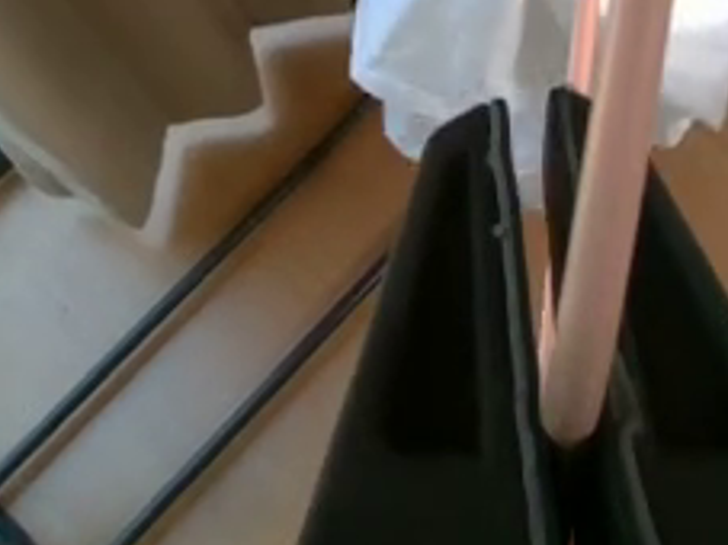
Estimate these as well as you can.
**Question:** How far away from the viewer does pixel (x=59, y=492) sit in m? Reply in plain English.
**Answer:** I'd estimate 1.27 metres.

**Question:** Estimate the distance between the camera and pixel (x=222, y=280). In m, please. Reply in plain English.
**Answer:** Depth: 1.32 metres.

**Question:** From this vantage point, how far off is pixel (x=62, y=514) in m? Reply in plain English.
**Answer:** Its depth is about 1.26 metres.

